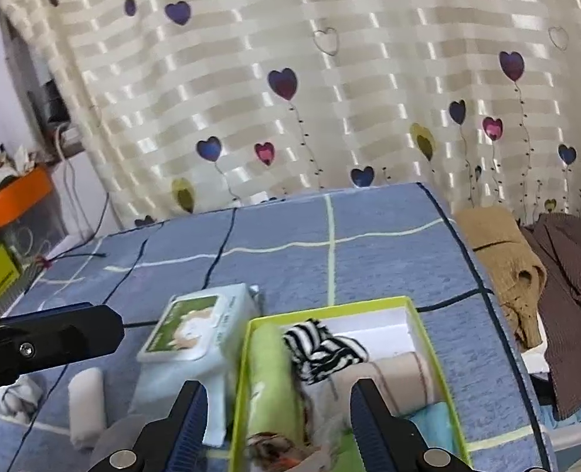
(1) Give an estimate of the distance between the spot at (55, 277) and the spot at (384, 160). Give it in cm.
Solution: ~69.0 cm
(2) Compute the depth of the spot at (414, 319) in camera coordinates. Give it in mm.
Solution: About 301 mm.
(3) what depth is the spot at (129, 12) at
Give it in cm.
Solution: Estimated at 57.9 cm.
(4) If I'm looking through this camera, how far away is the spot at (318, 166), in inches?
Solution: Somewhere near 28.6 in.
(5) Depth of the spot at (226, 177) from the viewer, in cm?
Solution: Estimated at 66.8 cm.
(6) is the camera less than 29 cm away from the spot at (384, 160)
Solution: no
